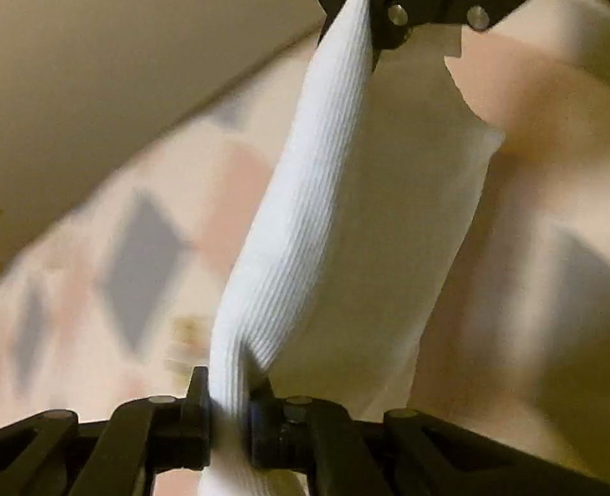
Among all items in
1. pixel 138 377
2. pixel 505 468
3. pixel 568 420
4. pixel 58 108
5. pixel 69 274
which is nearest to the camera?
pixel 505 468

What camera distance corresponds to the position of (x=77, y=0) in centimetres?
111.8

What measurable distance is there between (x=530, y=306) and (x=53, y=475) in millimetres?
320

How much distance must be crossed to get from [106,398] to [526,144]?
1.537 ft

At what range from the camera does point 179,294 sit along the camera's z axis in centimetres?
48.4

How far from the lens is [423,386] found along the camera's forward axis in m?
0.31

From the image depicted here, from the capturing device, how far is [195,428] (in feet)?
0.34

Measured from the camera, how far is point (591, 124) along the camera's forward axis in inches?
12.51

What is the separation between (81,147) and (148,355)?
4.441 feet

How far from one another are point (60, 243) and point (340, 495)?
72.4cm

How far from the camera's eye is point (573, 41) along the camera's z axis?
347mm

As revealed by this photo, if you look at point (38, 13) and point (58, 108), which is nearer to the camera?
point (38, 13)

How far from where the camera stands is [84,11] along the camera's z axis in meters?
1.15

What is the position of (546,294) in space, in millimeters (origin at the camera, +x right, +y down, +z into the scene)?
(174, 31, 308)

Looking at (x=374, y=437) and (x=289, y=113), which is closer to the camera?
(x=374, y=437)

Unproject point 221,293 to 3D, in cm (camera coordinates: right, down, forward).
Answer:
(-8.2, 4.4, 46.2)

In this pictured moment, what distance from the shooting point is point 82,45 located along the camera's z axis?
1.24 metres

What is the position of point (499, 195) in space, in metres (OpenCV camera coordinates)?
(0.151, -0.041, 0.346)

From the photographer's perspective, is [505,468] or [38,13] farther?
[38,13]

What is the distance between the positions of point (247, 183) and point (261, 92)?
132 mm

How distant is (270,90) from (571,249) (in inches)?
15.07

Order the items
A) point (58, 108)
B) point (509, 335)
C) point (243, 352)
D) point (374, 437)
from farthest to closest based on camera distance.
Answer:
point (58, 108) > point (509, 335) > point (243, 352) > point (374, 437)

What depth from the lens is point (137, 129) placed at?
1577 mm
